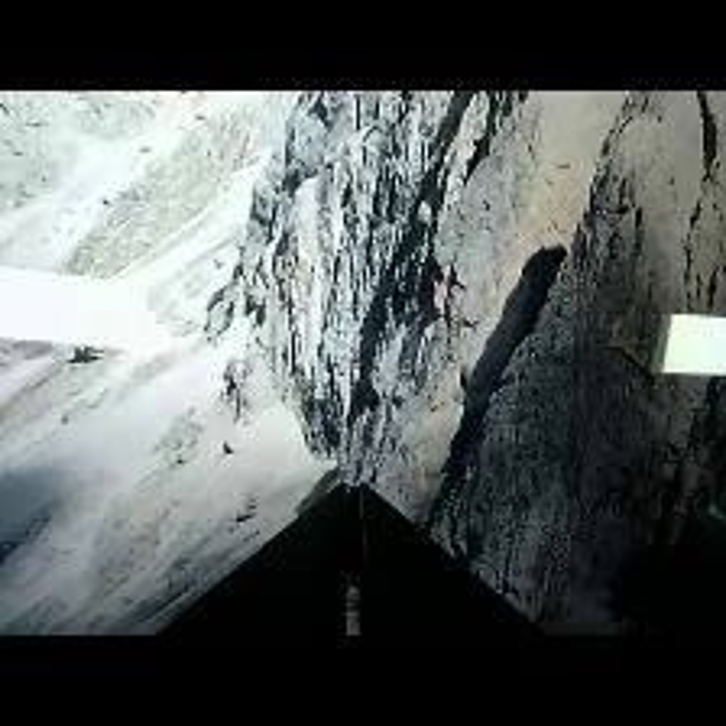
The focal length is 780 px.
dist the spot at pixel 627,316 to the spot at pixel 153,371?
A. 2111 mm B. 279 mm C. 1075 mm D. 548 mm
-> B.
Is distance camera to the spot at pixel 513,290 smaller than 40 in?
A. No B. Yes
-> B.
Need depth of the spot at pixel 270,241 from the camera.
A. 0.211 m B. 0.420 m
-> B.
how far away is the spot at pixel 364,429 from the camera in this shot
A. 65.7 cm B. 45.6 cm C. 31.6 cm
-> B.
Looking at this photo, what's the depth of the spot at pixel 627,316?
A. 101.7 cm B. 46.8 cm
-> B.
